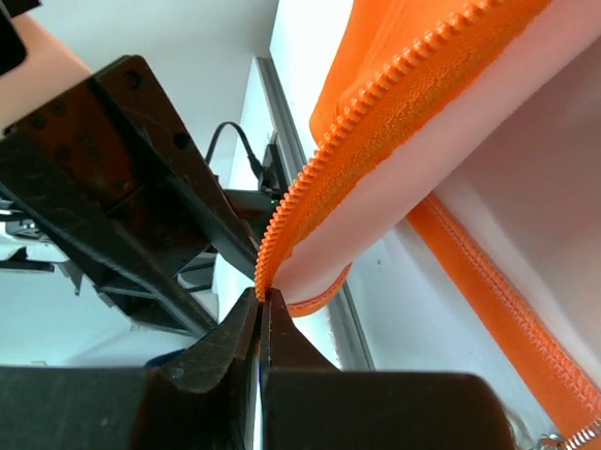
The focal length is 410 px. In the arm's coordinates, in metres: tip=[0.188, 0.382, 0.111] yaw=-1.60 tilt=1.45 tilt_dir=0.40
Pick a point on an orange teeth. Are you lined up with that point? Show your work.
Orange teeth: pixel (262, 298)
Going straight down, the gripper lands at: (480, 305)
Offset right in the picture ≈ 0.018 m (as if seen from straight overhead; perspective puts the point's pixel left of the landing spot)
Offset up in the picture ≈ -0.002 m
Picture right, in the arm's axes = (cos(yaw), sin(yaw)) = (cos(-1.60), sin(-1.60)) = (-0.029, -1.000)
Picture up, in the arm's axes = (-sin(yaw), cos(yaw)) = (1.000, -0.029)
Move = offset right × picture right + offset up × picture up = 0.018 × (-0.029, -1.000) + (-0.002) × (1.000, -0.029) = (-0.003, -0.018) m
Target = tip + move = (0.188, 0.382) + (-0.003, -0.018) = (0.185, 0.364) m
Length of the move = √((-0.003)² + (-0.018)²) = 0.018 m
Lined up (within 0.02 m)? 0.018 < 0.02, so yes
